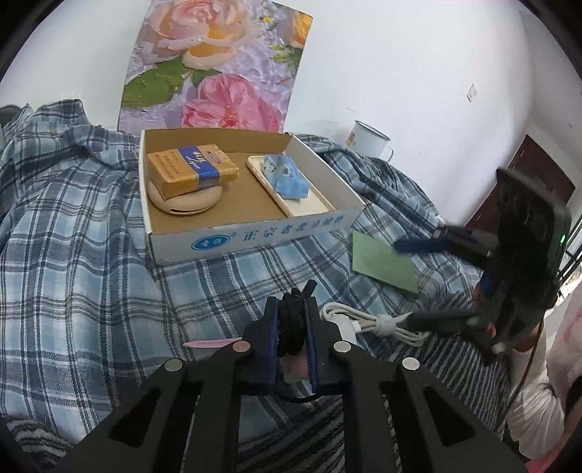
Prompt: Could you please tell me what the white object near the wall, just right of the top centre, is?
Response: A white mug

Prompt: Which is further off, the spot at (291,335) or the spot at (197,265)?
Response: The spot at (197,265)

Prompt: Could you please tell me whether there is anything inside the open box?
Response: Yes, there is.

Prompt: What's the depth to the cardboard box seen at (255,233)?
Response: ~18.3 centimeters

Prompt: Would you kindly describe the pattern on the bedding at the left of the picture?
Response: It has a plaid pattern of pale lines on dark blue.

